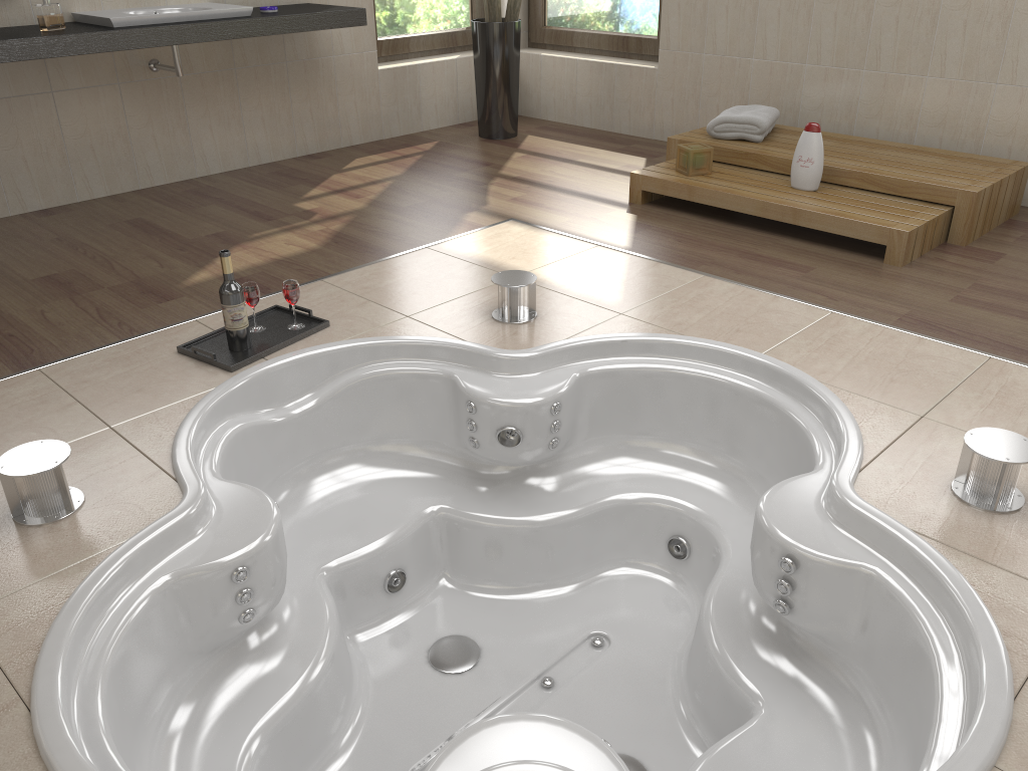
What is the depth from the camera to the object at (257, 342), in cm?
279.3
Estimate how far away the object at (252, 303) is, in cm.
281.1
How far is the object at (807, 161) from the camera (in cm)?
370.2
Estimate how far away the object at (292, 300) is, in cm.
282.5
